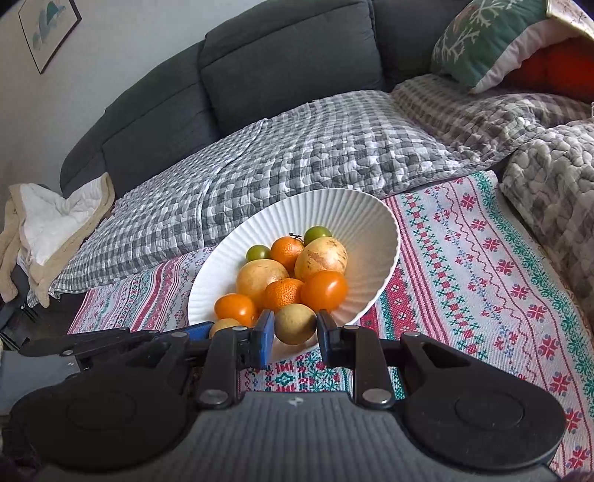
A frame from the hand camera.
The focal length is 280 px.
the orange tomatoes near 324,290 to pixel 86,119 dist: 1.639 m
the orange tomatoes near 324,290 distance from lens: 0.196 m
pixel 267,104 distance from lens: 0.734 m
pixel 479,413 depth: 0.042 m
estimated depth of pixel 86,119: 1.064 m
